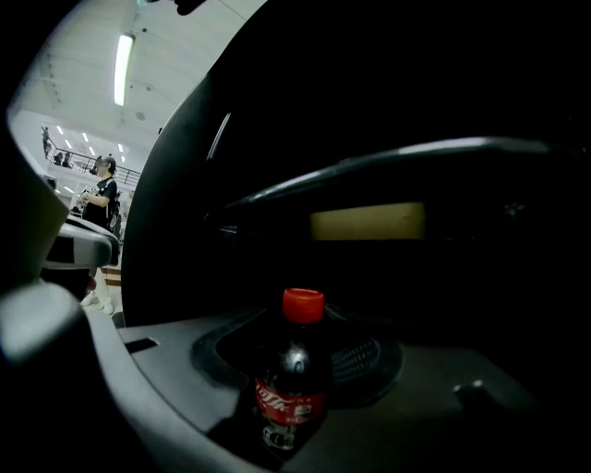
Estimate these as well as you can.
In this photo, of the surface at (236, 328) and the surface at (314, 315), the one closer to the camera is the surface at (236, 328).
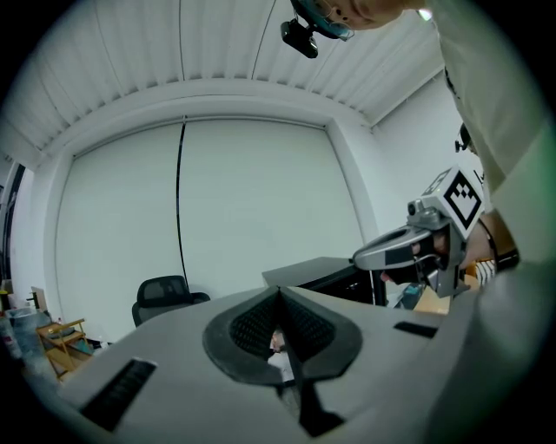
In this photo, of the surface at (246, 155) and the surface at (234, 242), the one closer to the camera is the surface at (234, 242).
